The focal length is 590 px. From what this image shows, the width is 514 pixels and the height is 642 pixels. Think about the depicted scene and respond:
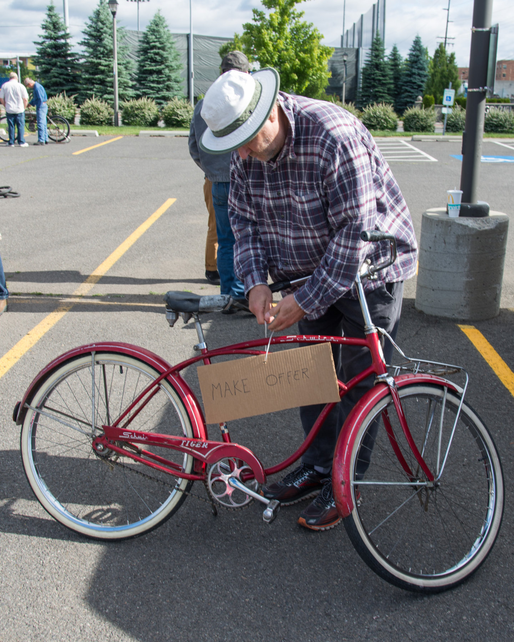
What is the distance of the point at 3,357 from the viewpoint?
437 cm

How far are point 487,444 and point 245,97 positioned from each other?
1615 millimetres

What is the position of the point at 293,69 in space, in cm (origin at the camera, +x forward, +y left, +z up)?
(3716, -231, 1576)

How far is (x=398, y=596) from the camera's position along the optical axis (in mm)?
2297

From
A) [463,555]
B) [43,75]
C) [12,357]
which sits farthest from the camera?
[43,75]

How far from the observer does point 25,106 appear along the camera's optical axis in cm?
1756

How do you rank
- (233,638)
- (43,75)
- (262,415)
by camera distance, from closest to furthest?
(233,638) < (262,415) < (43,75)

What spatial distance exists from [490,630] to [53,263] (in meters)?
5.86

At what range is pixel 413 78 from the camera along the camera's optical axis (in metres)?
51.9

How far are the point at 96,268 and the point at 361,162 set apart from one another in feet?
16.3

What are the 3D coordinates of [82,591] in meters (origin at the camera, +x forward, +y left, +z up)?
(2.33, 0.69, -1.06)

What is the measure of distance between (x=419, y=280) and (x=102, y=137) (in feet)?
59.3

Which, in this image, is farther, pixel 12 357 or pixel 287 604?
pixel 12 357

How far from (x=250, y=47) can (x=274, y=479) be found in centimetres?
3826

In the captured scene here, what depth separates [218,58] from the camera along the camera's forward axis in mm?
54688

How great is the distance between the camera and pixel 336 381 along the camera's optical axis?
7.57 ft

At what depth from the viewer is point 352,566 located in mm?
2457

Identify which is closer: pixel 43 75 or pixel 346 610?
pixel 346 610

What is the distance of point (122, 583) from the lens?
7.75ft

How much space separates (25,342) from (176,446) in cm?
262

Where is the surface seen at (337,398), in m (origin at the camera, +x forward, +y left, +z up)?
(2.33, -0.32, -0.30)

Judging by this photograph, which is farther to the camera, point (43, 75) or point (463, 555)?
point (43, 75)

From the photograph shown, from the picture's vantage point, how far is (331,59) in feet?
189
